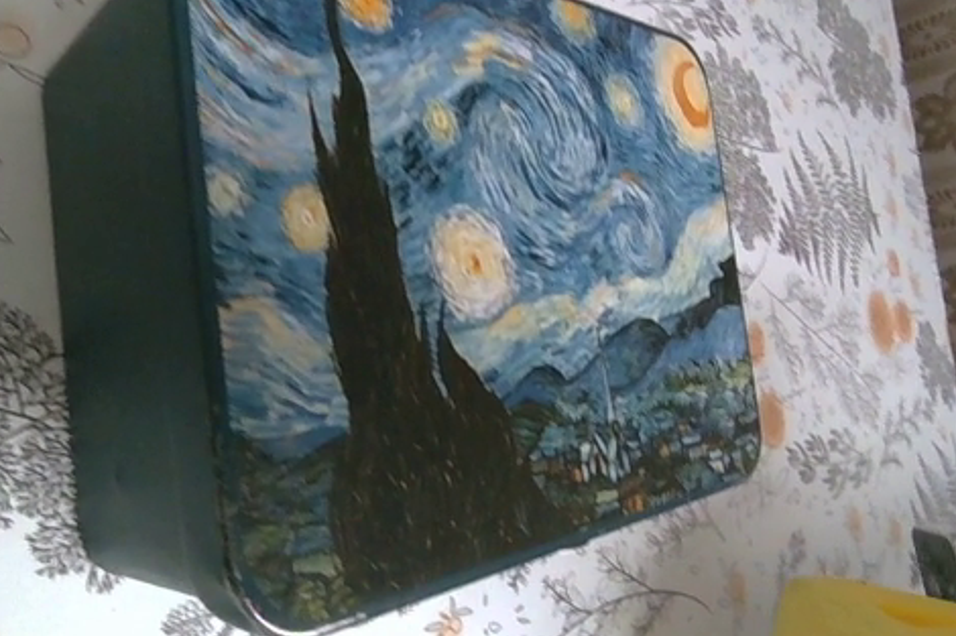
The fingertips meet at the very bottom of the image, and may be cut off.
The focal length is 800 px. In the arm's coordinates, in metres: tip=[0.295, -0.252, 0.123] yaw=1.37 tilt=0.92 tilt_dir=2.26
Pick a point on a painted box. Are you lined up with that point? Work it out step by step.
Painted box: at (399, 295)
Where the gripper would land if it went straight down: (235, 593)
Error right in the picture ~ 0.030 m
Error up in the picture ~ 0.050 m
Picture right, in the arm's axes = (cos(yaw), sin(yaw)) = (cos(1.37), sin(1.37)) = (0.199, 0.980)
Picture up, in the arm's axes = (-sin(yaw), cos(yaw)) = (-0.980, 0.199)
Move = error right * picture right + error up * picture up = 0.030 * (0.199, 0.980) + 0.050 * (-0.980, 0.199) = (-0.043, 0.039) m
Goal = tip + move = (0.295, -0.252) + (-0.043, 0.039) = (0.252, -0.213) m
Length of the move = sqrt((-0.043)**2 + 0.039**2) = 0.058 m
Lined up (within 0.02 m)? 0.058 >= 0.02, so no
